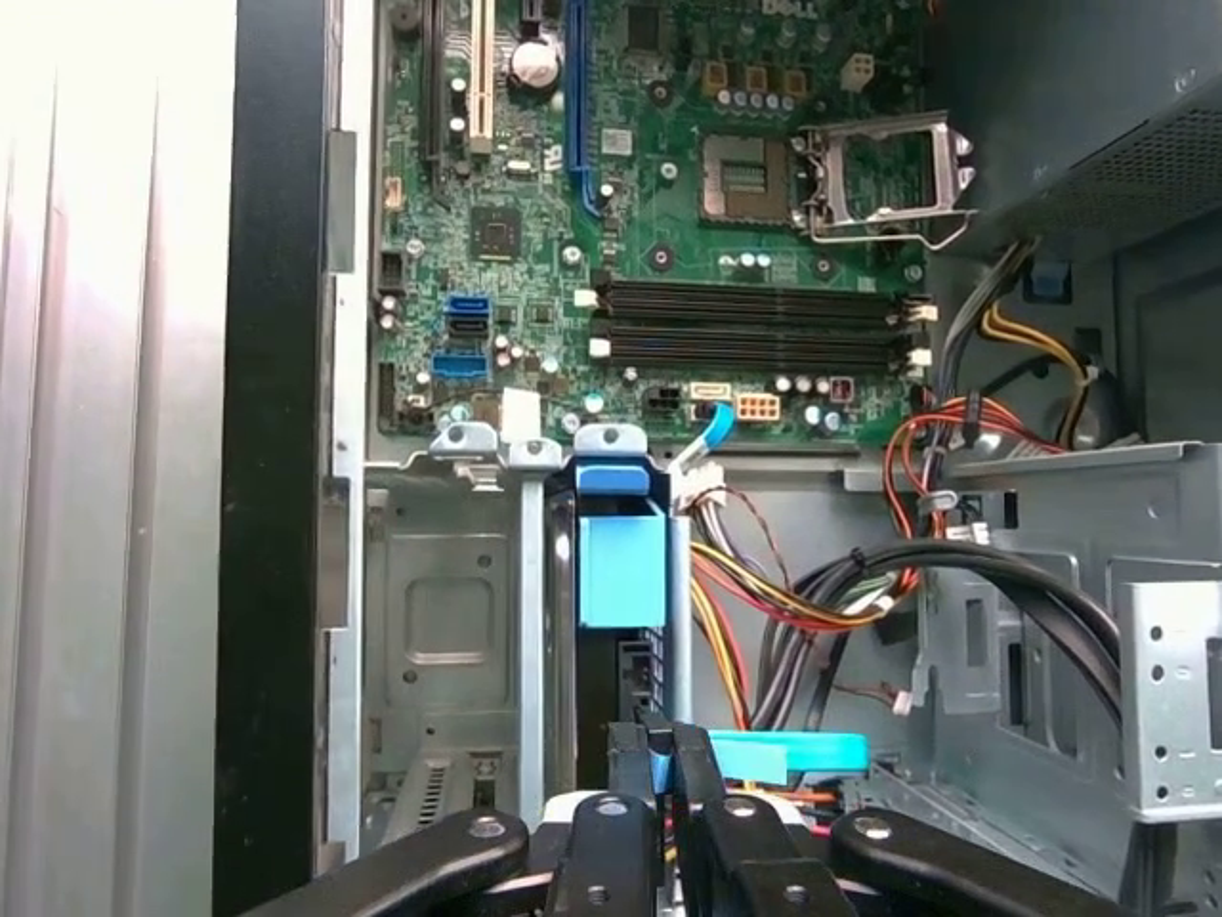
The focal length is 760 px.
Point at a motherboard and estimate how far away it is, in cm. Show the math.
Pixel: (638, 201)
Edge pixels: (380, 208), (912, 226)
Apparent size = √((912 − 380)² + (226 − 208)²) = 532 px
Real size ≈ 23.2 cm
Distance = focal length × real size / apparent size = 760 × 23.2 / 532 = 33.1 cm
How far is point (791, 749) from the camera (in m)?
0.224
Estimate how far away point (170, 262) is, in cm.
31.9
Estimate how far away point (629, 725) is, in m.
0.161
